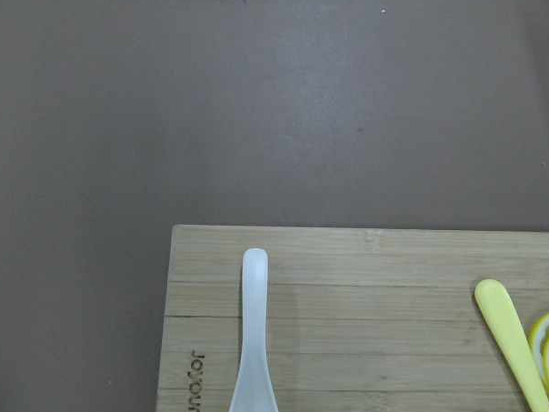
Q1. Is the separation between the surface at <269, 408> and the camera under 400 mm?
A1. yes

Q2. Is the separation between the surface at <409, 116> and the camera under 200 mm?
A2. no

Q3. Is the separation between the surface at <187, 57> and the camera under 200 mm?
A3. no

